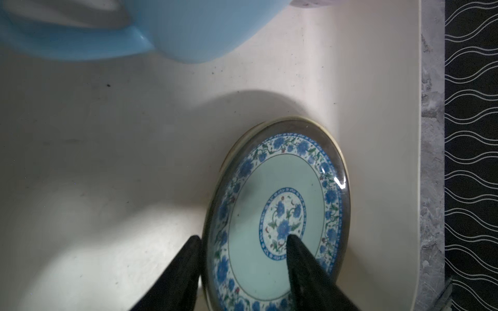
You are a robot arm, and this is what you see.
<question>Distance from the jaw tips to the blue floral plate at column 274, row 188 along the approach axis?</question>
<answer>That'd be 4.5 cm.</answer>
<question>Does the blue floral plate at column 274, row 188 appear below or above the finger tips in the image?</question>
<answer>The blue floral plate at column 274, row 188 appears above the finger tips in the image.</answer>
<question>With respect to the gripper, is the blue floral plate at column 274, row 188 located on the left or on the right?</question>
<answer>Right, that's it.</answer>
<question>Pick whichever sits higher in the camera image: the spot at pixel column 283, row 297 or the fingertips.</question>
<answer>In the camera image, the fingertips appear higher than the spot at pixel column 283, row 297.</answer>
